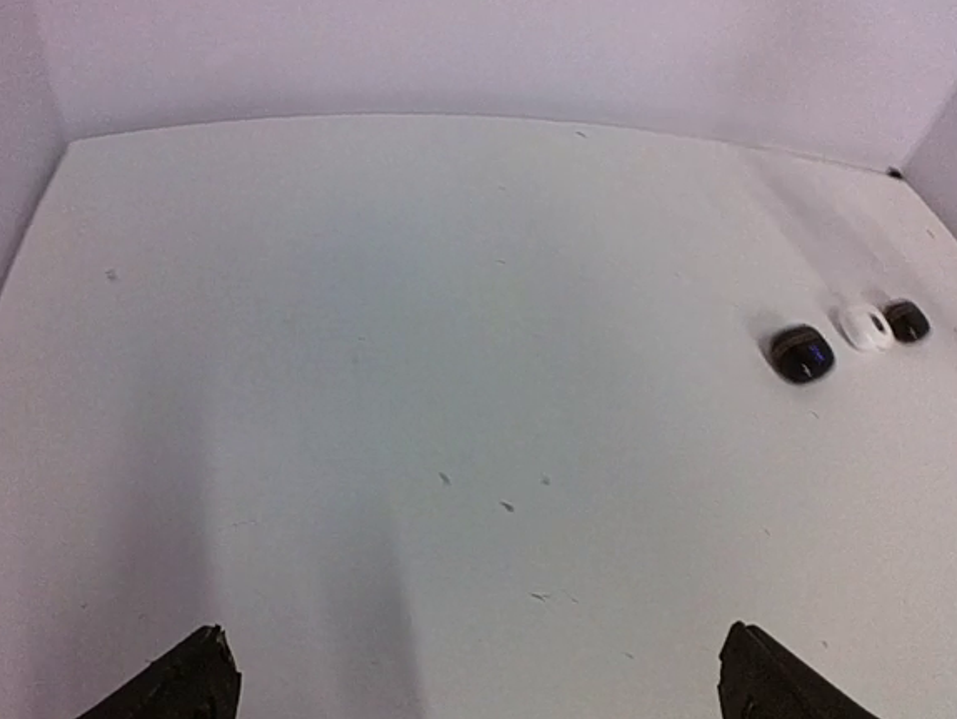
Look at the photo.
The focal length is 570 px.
Fingertips: closer than 9 inches to the small black earbud seen at (x=801, y=352)?
Nope
